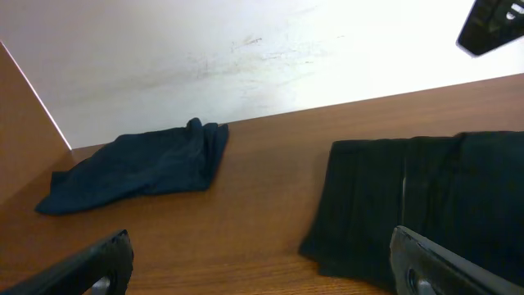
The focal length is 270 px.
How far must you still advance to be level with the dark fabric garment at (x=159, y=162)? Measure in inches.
13.5 in
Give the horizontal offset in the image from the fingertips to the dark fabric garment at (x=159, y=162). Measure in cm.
18.6 cm left
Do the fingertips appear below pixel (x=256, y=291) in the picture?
no
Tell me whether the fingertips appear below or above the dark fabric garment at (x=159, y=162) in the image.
below
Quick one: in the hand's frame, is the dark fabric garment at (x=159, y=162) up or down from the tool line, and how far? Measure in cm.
15.9 cm down
